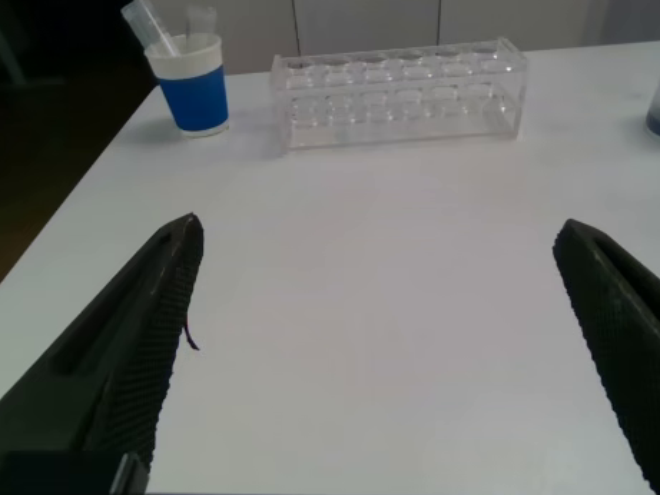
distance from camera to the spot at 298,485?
22.2 cm
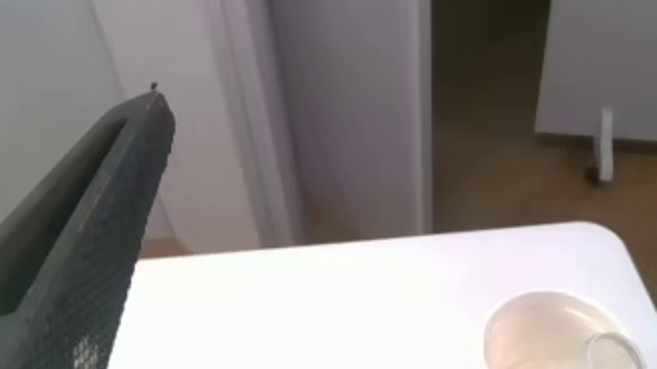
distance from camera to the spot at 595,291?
44.8 cm
